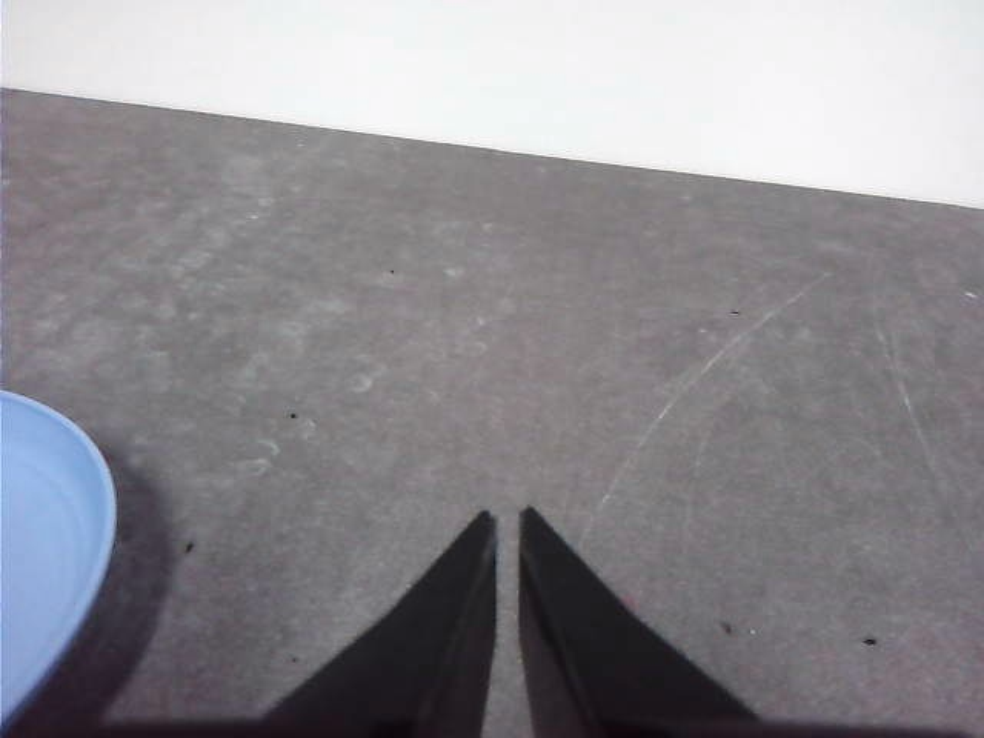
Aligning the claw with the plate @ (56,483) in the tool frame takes 0.17 m left and 0.06 m down.
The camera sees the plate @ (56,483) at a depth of 0.26 m.
